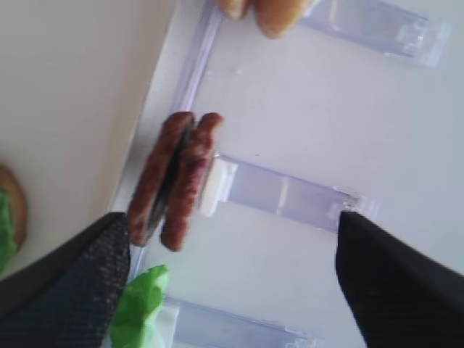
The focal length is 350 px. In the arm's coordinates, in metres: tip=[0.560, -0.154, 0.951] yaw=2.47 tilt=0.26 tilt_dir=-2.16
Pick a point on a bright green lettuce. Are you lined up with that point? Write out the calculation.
Bright green lettuce: at (9, 248)
Going straight down, the gripper lands at: (235, 169)
Error right in the image ≈ -0.168 m
Error up in the image ≈ -0.058 m
Image right, in the arm's axes = (cos(yaw), sin(yaw)) = (cos(2.47), sin(2.47)) = (-0.783, 0.622)
Image up, in the arm's axes = (-sin(yaw), cos(yaw)) = (-0.622, -0.783)
Move = error right * image right + error up * image up = -0.168 * (-0.783, 0.622) + (-0.058) * (-0.622, -0.783) = (0.168, -0.059) m
Goal = tip + move = (0.560, -0.154) + (0.168, -0.059) = (0.728, -0.213) m
Distance to move = sqrt(0.168^2 + (-0.059)^2) = 0.178 m
Lined up (within 0.02 m)? 0.178 >= 0.02, so no
